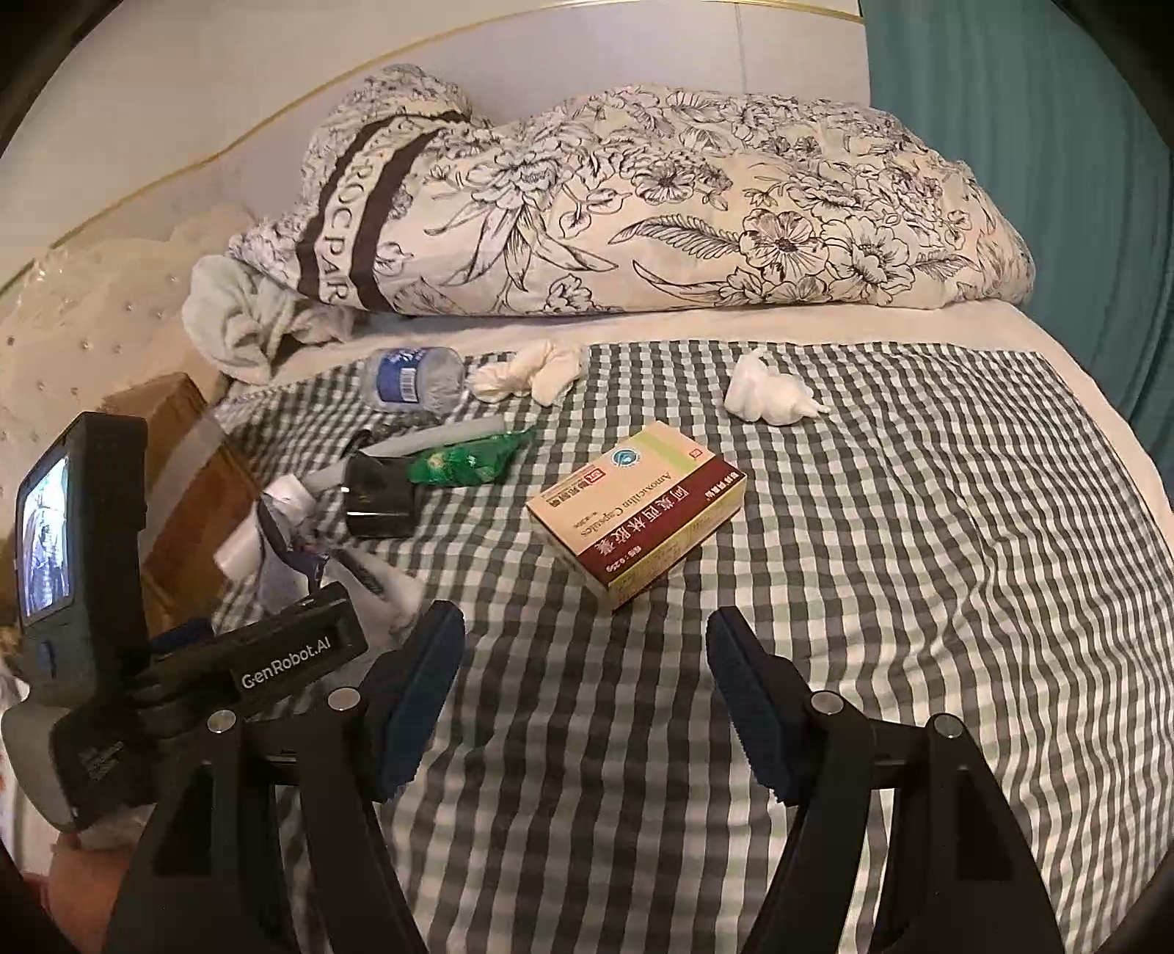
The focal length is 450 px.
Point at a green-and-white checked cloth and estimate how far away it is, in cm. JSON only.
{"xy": [918, 558], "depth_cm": 21.4}
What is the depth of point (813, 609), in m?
0.208
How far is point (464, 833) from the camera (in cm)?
15.5
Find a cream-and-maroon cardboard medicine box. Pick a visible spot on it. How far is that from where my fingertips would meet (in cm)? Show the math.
Where the fingertips would meet: at (591, 617), depth ≈ 12.9 cm
Cream-and-maroon cardboard medicine box: at (637, 503), depth ≈ 24.0 cm
Ahead = object depth − fingertip depth = 24.0 − 12.9 = 11.1 cm
Right of the fingertips ≈ 2.5 cm
Down from the fingertips ≈ -3.1 cm
Straight-line distance = √(ahead² + right² + down²) = √(11.1² + 2.5² + (-3.1)²) = 11.8 cm
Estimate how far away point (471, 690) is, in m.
0.206
